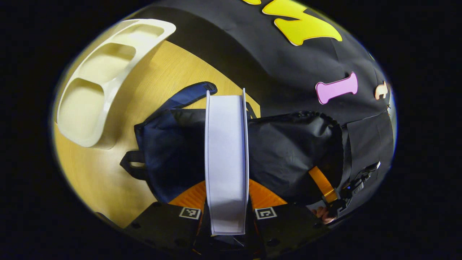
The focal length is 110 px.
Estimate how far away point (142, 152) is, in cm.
17.1
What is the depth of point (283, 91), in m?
0.487
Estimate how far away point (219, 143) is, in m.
0.103
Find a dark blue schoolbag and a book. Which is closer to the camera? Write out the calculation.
Dark blue schoolbag: at (170, 144), depth: about 21.5 cm
Book: at (225, 151), depth: about 10.2 cm
Compare the depths: 10.2 < 21.5
Closer to the camera: book
